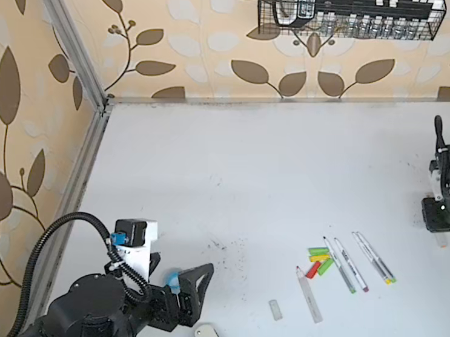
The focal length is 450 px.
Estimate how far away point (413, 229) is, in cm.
98.5
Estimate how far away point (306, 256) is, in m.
0.941
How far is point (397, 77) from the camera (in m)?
1.212
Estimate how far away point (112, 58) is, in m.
1.184
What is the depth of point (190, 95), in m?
1.277
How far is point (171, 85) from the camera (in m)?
1.238
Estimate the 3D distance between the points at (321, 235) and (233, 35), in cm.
54.1
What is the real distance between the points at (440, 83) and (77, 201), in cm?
99.1
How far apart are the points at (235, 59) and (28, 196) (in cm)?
59.1
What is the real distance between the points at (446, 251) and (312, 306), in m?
0.306
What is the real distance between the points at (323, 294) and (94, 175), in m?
0.628
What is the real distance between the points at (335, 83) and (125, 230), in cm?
81.4
